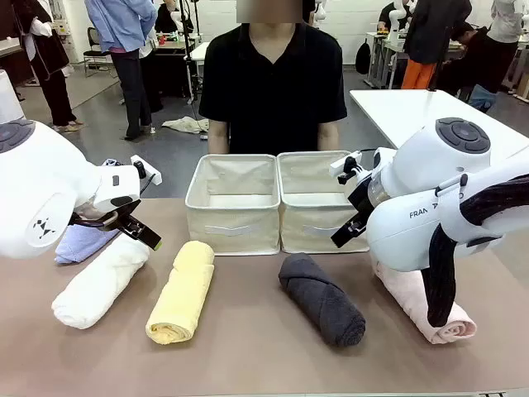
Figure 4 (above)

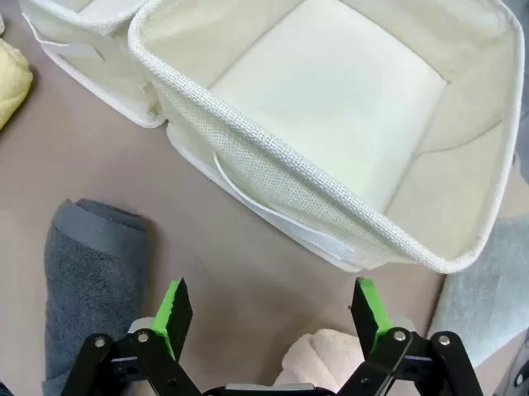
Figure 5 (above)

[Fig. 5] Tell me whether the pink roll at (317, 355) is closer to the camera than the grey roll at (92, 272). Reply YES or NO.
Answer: NO
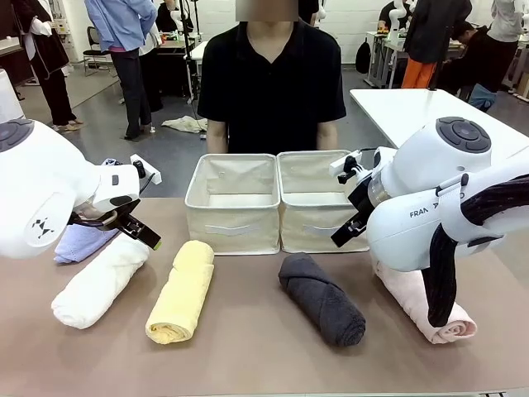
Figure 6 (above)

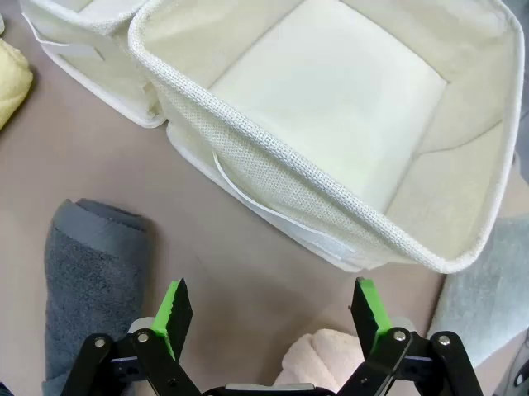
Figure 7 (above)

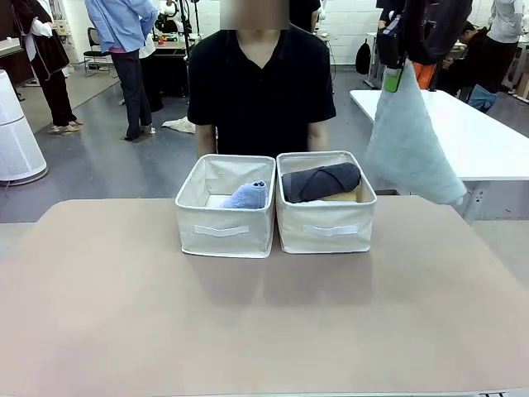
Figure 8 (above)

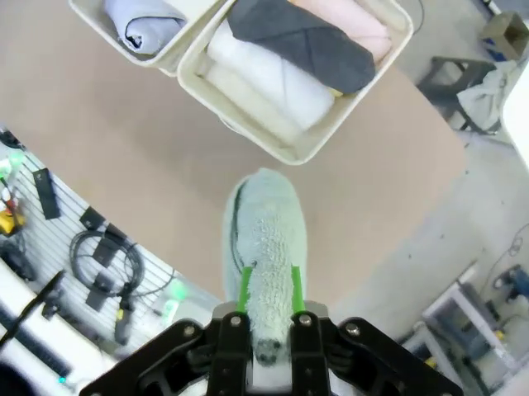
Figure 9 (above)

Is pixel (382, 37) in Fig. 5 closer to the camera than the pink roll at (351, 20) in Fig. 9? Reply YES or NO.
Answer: YES
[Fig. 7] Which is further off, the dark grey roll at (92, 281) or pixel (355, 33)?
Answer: pixel (355, 33)
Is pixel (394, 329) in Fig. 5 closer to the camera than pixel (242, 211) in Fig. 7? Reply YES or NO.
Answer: YES
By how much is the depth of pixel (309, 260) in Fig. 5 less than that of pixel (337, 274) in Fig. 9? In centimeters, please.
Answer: 35.9 cm
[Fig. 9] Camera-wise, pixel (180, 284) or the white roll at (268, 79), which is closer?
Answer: the white roll at (268, 79)
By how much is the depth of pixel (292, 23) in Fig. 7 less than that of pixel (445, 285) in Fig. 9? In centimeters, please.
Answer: 142.5 cm
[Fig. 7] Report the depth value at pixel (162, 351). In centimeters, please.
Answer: 8.7 cm
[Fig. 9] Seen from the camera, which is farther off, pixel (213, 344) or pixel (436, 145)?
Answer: pixel (436, 145)
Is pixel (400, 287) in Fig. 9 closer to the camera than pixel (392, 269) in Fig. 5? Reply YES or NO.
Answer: NO
